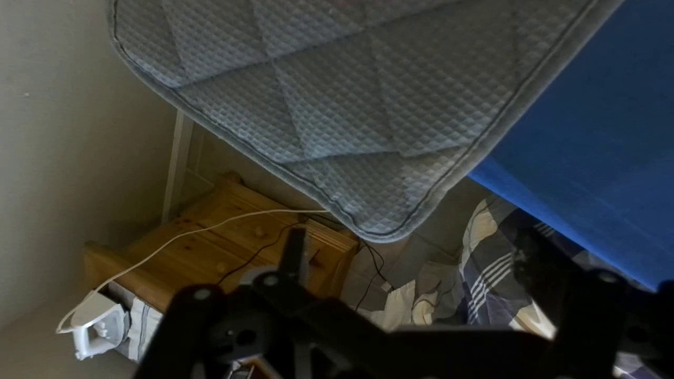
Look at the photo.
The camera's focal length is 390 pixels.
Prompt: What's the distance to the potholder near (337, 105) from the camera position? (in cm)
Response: 17.2

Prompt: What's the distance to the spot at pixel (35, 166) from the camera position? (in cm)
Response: 101.6

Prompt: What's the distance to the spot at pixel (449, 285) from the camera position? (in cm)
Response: 93.3

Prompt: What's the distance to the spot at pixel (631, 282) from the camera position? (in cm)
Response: 30.9

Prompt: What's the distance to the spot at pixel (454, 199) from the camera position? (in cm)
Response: 129.0

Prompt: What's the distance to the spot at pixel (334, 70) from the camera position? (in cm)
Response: 16.7

